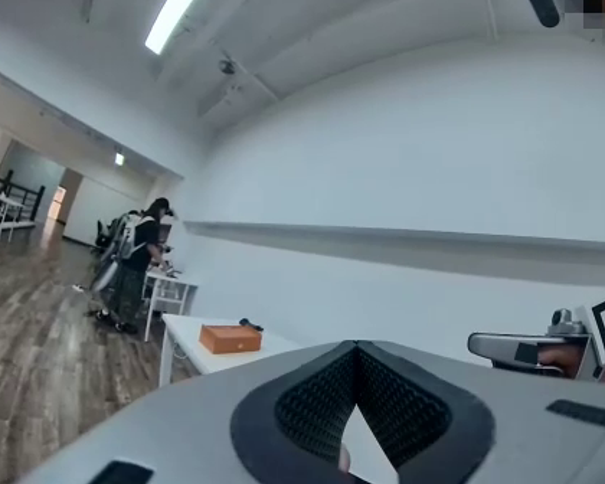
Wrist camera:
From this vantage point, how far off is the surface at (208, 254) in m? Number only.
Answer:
2.60
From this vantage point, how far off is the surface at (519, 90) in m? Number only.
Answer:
0.67
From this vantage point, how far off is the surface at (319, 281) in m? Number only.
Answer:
1.41
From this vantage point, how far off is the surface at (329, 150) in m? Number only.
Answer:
1.49
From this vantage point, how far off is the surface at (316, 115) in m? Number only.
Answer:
1.75
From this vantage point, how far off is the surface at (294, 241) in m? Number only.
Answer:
1.67
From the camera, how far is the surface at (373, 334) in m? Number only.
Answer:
1.08
